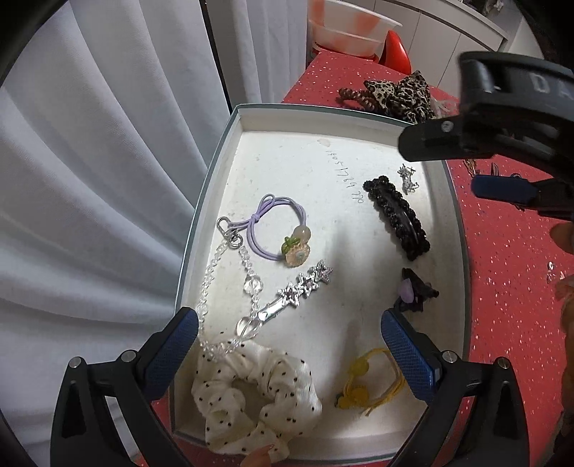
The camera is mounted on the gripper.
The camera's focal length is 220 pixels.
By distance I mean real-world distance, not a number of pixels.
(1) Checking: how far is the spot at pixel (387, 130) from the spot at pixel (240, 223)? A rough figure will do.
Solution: 7 inches
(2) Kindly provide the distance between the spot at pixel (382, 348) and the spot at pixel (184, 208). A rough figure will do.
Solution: 14 inches
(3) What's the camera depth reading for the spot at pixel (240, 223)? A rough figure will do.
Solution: 7 inches
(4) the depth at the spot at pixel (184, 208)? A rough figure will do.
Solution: 14 inches
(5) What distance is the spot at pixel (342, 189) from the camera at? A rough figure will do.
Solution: 7 inches
